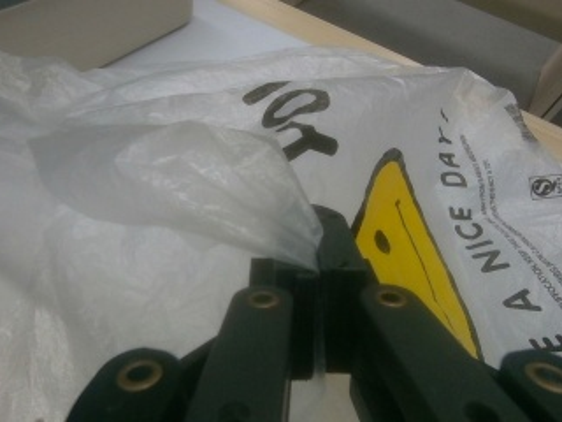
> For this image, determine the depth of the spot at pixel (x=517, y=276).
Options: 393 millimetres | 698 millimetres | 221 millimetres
221 millimetres
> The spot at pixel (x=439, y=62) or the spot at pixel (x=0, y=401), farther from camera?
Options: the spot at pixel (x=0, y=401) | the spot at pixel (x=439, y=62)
the spot at pixel (x=439, y=62)
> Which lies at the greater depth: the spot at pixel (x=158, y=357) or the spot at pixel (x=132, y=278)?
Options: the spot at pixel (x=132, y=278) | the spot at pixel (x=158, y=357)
the spot at pixel (x=132, y=278)
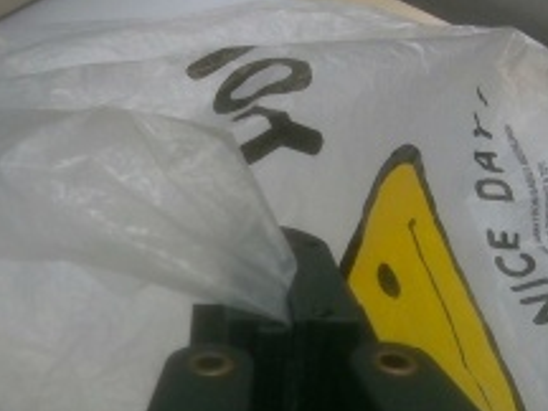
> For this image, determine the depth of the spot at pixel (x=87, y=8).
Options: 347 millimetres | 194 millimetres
347 millimetres
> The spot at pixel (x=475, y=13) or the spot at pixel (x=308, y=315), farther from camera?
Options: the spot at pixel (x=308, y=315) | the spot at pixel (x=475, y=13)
the spot at pixel (x=475, y=13)
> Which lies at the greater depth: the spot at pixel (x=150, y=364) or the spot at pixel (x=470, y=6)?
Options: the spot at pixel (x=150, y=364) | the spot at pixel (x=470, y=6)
the spot at pixel (x=470, y=6)
